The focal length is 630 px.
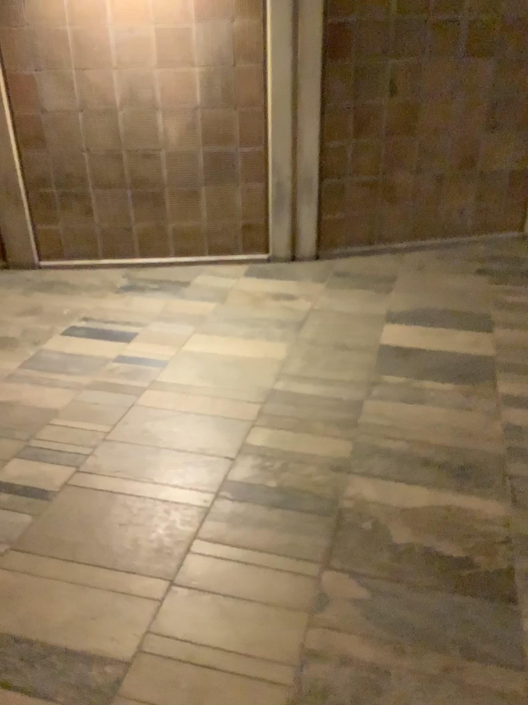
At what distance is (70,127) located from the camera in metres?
4.22

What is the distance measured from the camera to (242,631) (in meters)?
1.84

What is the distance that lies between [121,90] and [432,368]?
2696 mm

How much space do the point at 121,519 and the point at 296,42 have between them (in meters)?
3.24

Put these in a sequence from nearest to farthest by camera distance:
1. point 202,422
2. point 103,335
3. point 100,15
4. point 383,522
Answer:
point 383,522
point 202,422
point 103,335
point 100,15

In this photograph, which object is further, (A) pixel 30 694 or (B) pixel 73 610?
(B) pixel 73 610

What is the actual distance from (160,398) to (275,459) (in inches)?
28.6

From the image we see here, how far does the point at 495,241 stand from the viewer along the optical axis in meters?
4.98

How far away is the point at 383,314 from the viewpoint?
3.86m

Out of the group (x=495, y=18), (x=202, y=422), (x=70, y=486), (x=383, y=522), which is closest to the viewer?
(x=383, y=522)

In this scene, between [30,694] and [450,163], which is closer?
[30,694]

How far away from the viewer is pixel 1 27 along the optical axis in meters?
3.91

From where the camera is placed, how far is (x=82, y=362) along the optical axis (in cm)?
336

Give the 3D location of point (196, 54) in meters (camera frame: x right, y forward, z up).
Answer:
(-0.43, 4.07, 1.92)

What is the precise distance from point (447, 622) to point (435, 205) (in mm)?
3598

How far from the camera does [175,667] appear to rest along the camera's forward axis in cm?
174

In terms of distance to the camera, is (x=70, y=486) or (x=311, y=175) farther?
(x=311, y=175)

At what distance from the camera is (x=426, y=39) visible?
4.23 meters

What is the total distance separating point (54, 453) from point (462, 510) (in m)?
1.65

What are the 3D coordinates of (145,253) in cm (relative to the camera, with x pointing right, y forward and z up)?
(-87, 465, 73)

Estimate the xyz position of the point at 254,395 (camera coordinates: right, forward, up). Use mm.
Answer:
(-47, 3030, -208)

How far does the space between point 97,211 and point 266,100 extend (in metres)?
1.41

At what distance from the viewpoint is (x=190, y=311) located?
3.94m
